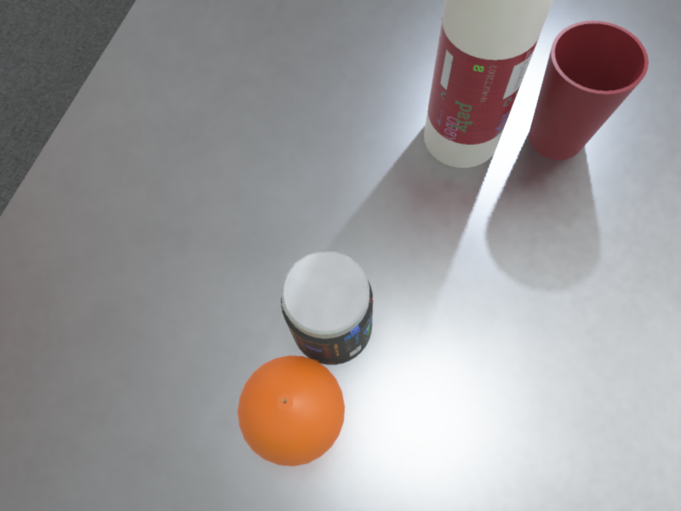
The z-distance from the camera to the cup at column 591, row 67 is 51 centimetres.
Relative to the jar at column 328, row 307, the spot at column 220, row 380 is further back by 8 centimetres.
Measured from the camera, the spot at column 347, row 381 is 47 centimetres away.
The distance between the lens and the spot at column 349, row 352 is 45 centimetres.
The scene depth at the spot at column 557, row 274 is 50 centimetres.
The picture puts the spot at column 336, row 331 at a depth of 39 centimetres.
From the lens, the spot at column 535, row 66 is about 60 centimetres away.
